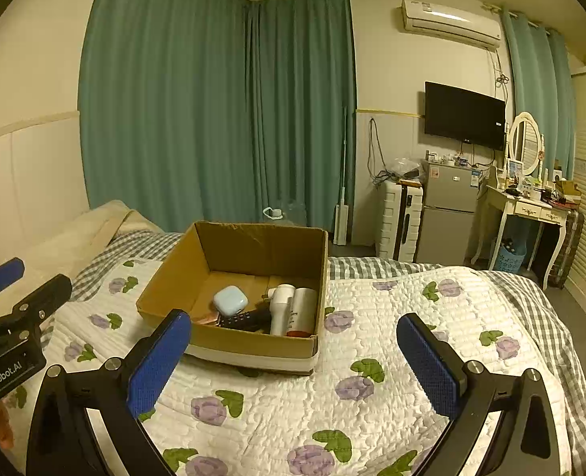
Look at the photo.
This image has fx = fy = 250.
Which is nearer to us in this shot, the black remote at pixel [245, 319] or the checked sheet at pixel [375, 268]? the black remote
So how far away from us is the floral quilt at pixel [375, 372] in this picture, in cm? 26.2 cm
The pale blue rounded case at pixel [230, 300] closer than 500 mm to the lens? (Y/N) Y
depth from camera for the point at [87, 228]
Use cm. 54.1 cm
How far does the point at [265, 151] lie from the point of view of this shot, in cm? 215.1 cm
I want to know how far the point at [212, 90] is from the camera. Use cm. 145.9 cm
